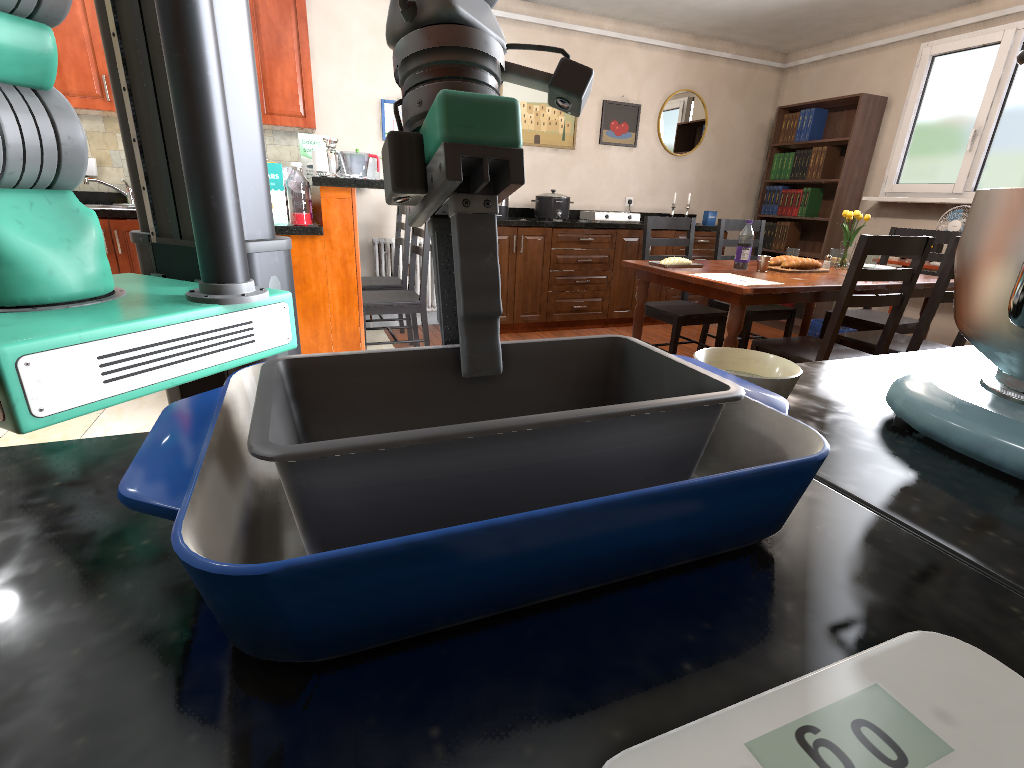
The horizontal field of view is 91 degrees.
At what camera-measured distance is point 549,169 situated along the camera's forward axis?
14.286 feet

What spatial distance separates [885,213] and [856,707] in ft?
16.97

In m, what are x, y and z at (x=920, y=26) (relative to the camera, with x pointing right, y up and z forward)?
(3.064, 2.681, 3.800)

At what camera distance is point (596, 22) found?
4.09m

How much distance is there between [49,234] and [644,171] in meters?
4.85

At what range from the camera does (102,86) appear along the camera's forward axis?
2.89 m

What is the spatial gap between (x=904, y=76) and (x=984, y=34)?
0.56 meters

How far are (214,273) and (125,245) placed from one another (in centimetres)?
311.2

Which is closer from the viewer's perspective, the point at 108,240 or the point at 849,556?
the point at 849,556

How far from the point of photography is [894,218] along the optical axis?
4.09m

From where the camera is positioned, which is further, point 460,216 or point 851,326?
point 851,326

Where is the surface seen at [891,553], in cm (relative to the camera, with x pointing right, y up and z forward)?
(20.3, -9.1, 27.1)

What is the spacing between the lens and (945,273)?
226.6 centimetres

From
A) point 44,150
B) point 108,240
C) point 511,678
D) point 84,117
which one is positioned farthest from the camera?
point 84,117

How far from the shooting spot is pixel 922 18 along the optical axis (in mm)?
3784

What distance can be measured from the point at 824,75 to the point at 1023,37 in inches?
57.66

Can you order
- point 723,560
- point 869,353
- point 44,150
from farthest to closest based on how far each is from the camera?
1. point 869,353
2. point 44,150
3. point 723,560

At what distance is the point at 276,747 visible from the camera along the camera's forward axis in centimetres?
16.3

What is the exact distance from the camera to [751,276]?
100.10 inches

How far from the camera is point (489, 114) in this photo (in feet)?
0.90

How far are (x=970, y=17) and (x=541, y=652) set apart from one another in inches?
207.29

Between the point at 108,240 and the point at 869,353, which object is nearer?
the point at 869,353

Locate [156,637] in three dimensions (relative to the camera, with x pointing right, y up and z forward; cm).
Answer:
(-14.1, -10.0, 20.1)
